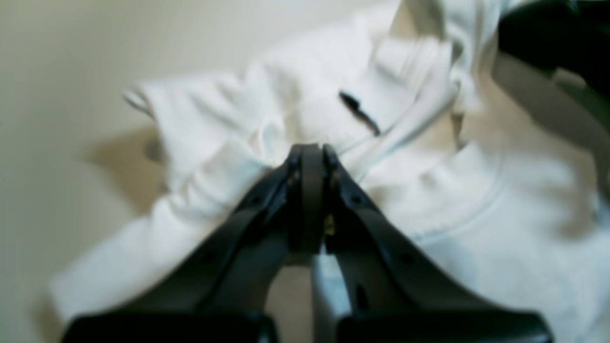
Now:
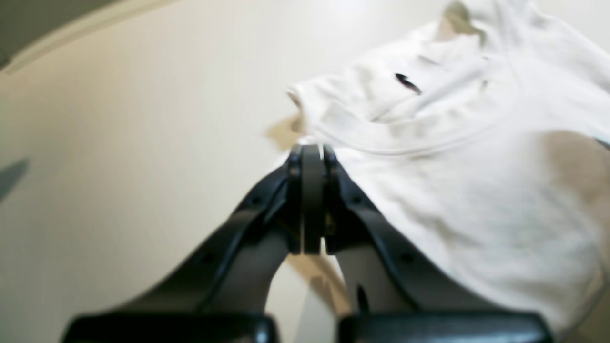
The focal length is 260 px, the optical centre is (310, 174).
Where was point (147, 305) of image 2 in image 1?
on the gripper
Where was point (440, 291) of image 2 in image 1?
on the gripper
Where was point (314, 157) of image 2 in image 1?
on the gripper
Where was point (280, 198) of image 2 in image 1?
on the gripper
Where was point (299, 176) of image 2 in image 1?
on the gripper
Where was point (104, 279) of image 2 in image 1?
out of view
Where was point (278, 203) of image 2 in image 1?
on the gripper
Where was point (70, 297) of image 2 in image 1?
out of view
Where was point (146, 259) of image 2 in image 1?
out of view
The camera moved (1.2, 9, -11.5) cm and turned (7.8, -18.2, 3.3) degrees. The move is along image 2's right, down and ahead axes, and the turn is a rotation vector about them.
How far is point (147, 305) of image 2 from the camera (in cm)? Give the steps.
Same point in image 1: it moves with the camera, so can't triangulate
Depth ≈ 4.9 cm
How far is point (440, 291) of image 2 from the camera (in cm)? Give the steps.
Same point in image 1: it moves with the camera, so can't triangulate
Depth ≈ 5.3 cm
